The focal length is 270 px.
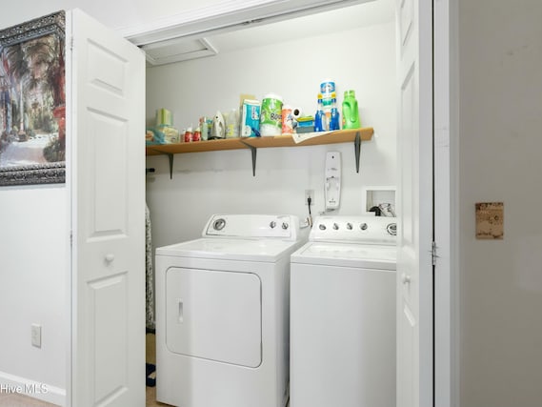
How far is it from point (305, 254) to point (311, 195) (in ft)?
2.57

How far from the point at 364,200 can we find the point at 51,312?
214 centimetres

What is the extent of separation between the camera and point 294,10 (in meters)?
1.27

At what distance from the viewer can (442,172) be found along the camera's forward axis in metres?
0.67

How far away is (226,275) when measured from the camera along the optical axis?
4.78 feet

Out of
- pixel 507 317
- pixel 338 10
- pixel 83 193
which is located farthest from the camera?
pixel 338 10

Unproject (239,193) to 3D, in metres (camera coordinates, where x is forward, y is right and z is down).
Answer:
(2.32, -0.27, -0.08)

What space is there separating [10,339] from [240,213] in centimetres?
171

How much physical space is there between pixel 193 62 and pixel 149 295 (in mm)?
2089

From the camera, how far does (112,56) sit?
1321mm

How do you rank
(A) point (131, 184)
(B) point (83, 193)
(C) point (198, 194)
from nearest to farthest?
1. (B) point (83, 193)
2. (A) point (131, 184)
3. (C) point (198, 194)

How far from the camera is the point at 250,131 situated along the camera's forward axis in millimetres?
2014

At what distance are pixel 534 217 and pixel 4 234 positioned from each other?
268 centimetres

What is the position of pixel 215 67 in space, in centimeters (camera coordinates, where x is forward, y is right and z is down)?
(239, -49, -120)

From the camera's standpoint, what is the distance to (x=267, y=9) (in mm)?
1247

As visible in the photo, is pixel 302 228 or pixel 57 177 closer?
pixel 57 177

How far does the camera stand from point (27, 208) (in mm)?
1647

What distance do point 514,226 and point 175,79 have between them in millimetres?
2647

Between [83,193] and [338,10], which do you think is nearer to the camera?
[83,193]

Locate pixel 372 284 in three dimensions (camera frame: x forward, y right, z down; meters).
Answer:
(1.27, 0.47, 0.38)

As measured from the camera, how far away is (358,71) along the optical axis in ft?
6.61

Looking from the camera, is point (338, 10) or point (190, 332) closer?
point (190, 332)

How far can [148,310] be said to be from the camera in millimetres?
2358
